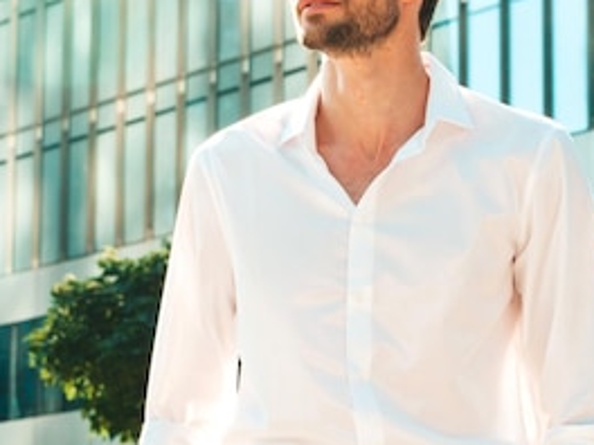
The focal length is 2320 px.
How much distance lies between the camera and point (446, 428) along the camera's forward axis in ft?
9.80

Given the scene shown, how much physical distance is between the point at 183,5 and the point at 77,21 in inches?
122

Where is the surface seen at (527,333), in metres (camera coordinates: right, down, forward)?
(0.30, 0.15, 3.03)

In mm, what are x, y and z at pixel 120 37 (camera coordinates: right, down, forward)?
(-3348, -3516, 44134)

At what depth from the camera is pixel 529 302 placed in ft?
9.92

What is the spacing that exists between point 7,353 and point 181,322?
1644 inches

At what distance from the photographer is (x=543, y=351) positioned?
9.90ft

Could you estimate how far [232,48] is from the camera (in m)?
41.4

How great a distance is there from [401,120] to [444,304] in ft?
1.02

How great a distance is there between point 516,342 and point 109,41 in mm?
41627

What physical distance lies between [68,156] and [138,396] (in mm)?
18212

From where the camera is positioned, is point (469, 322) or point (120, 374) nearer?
point (469, 322)

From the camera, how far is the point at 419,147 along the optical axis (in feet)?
10.1

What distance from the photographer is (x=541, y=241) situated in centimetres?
302

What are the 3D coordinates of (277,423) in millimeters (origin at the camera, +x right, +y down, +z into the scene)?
(-25, 265, 3047)

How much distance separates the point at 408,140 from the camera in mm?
3127

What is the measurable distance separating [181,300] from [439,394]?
45 centimetres

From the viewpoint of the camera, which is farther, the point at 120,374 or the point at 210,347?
the point at 120,374

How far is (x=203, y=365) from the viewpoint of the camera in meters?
3.23

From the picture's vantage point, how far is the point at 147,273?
2793 centimetres
